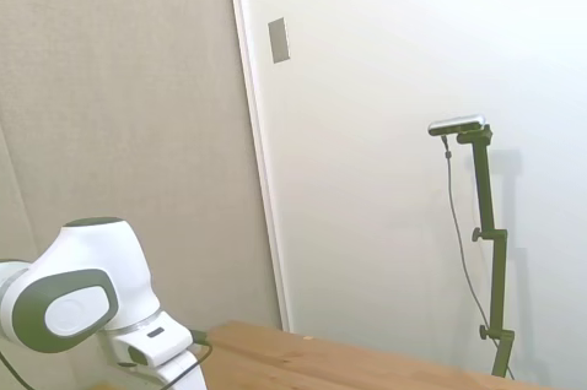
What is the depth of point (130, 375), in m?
0.655
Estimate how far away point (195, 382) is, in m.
0.599
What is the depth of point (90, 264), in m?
0.547
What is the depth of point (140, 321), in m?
0.598
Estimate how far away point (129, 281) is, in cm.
58.1
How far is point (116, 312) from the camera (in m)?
0.558
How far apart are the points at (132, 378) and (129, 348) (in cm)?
8.9
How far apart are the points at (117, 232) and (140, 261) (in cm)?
4.7
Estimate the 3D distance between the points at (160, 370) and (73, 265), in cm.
15.8
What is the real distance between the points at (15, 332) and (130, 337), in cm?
12.5
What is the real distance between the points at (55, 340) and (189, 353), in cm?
15.5
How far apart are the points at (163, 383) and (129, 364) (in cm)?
5.4
